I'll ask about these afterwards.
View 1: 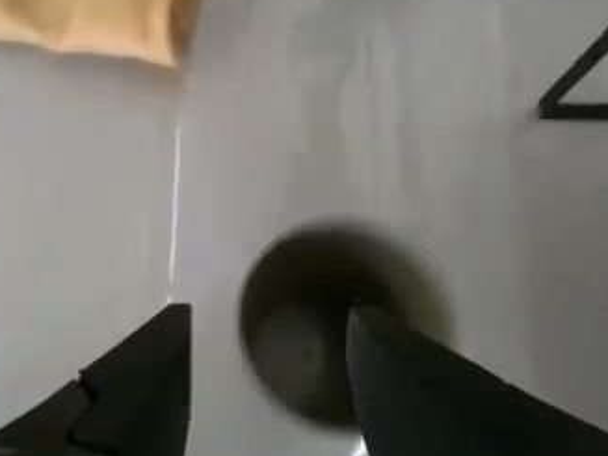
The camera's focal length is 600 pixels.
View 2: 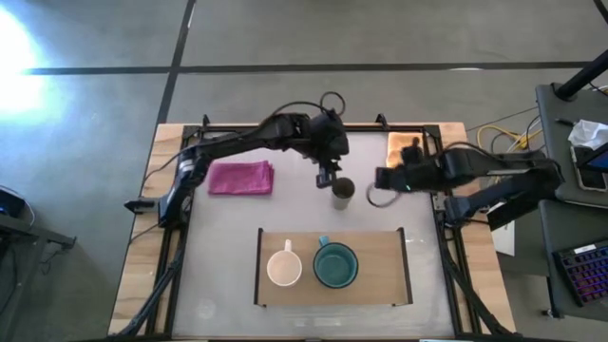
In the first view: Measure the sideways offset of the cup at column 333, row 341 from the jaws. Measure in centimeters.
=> Right 5.4 centimetres
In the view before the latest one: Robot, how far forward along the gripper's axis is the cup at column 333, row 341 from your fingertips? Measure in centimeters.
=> Approximately 19.5 centimetres
